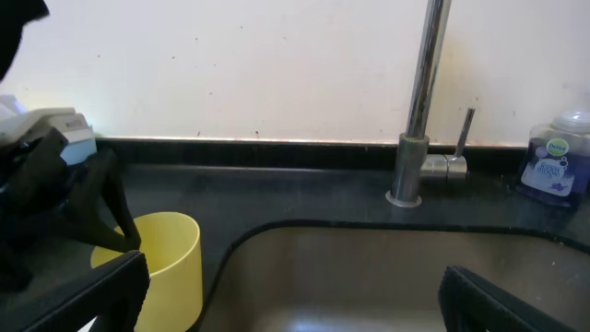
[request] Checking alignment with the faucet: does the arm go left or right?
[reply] Right.
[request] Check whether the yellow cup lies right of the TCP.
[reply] Nope.
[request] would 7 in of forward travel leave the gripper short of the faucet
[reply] Yep.
